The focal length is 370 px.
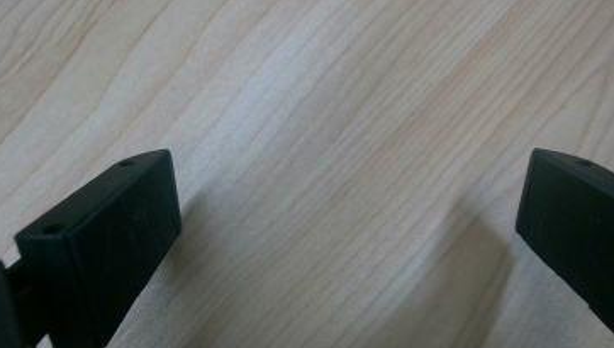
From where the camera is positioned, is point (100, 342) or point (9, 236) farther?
point (9, 236)

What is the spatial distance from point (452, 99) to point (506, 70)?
23 mm

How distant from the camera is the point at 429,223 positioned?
101 mm

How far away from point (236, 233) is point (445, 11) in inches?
4.06

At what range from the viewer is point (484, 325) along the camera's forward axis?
0.092 meters

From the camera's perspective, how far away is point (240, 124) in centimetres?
11.0

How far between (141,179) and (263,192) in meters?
0.036

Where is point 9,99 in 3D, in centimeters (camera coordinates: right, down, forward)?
(-8.8, -2.2, 11.2)

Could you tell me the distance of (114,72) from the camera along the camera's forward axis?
0.380 ft

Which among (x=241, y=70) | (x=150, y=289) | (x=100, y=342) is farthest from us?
(x=241, y=70)

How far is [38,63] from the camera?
0.382 feet

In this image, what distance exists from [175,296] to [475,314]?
0.077 metres

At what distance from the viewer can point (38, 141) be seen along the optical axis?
0.353ft

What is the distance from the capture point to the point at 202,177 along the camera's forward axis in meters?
0.105

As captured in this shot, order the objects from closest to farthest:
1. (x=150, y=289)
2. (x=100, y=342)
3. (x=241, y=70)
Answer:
(x=100, y=342) → (x=150, y=289) → (x=241, y=70)

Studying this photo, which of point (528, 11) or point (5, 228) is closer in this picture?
point (5, 228)

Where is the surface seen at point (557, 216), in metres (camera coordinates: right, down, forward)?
(0.054, 0.009, 0.076)

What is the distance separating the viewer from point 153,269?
0.252ft

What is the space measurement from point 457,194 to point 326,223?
1.52 inches

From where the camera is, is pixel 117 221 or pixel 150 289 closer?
pixel 117 221

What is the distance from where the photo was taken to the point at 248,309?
0.306ft

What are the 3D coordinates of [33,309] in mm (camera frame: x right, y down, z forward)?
(-40, 20, 56)

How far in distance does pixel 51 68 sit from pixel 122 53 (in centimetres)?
2.1
